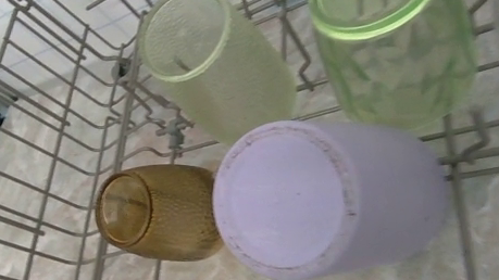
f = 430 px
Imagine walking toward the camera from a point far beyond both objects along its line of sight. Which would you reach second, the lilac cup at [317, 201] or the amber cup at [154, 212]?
the lilac cup
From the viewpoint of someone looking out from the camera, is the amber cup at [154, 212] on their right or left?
left
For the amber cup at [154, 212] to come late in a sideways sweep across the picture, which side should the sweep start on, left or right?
right
